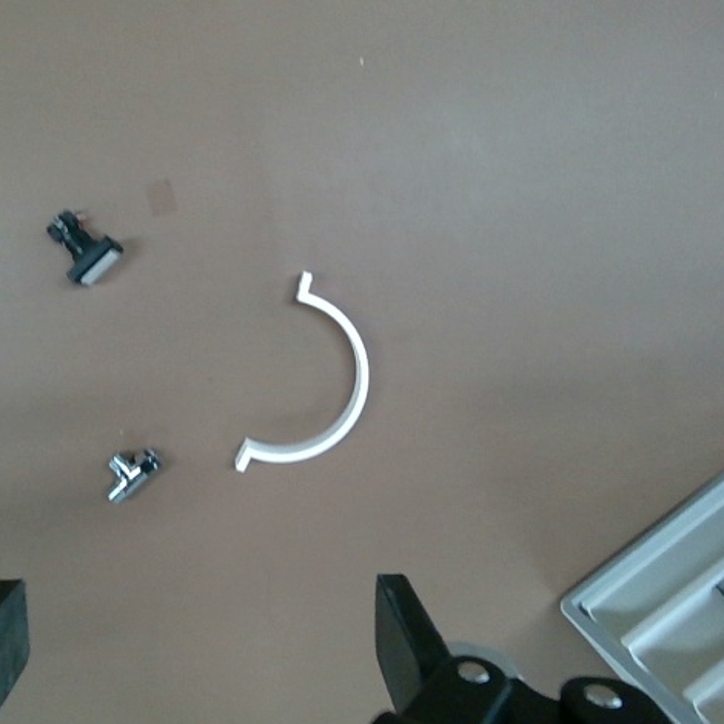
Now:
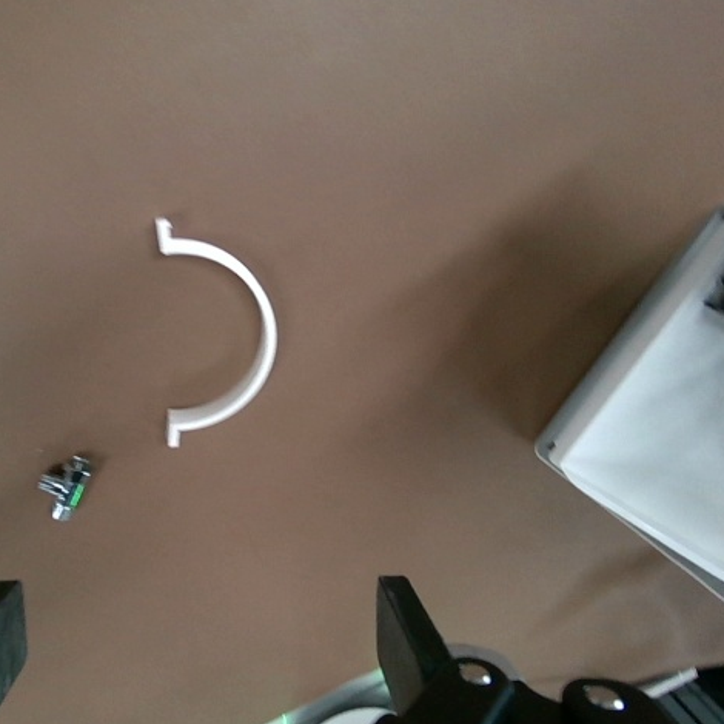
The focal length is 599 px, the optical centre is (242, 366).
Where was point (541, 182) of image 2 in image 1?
[627, 356]
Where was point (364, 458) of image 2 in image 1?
[400, 551]
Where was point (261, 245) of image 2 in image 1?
[376, 325]
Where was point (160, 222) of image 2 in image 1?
[305, 275]
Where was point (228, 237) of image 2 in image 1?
[352, 308]
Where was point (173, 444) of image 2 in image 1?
[240, 468]
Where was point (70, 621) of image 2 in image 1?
[74, 608]
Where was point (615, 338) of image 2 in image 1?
[662, 522]
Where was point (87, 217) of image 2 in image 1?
[246, 252]
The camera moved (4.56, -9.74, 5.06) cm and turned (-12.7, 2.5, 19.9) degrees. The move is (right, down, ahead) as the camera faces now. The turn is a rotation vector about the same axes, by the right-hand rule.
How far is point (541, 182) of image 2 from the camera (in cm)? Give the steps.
Same point in image 1: (627, 356)
Lens distortion: small
Without the rotation = (627, 356) rotated by (12.7, -2.5, -19.9) degrees = (561, 93)
Shift in y = 93 − 182 = -89 px
Pixels from centre = 93 − 366 = -273 px
Depth = (focal length × move down − pixels from centre × move ahead) / shift = (599 × (-9.74) − (-273) × 5.06) / (-89) = (-5834.26 − (-1381.38)) / (-89) = -4452.88 / (-89) = 50.0 cm
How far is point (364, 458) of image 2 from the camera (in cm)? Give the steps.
Same point in image 1: (400, 551)
Lens distortion: small
Without the rotation = (400, 551) rotated by (12.7, -2.5, -19.9) degrees = (397, 357)
Shift in y = 357 − 458 = -101 px
Pixels from centre = 357 − 366 = -9 px
Depth = (focal length × move down − pixels from centre × move ahead) / shift = (599 × (-9.74) − (-9) × 5.06) / (-101) = (-5834.26 − (-45.54)) / (-101) = -5788.72 / (-101) = 57.3 cm
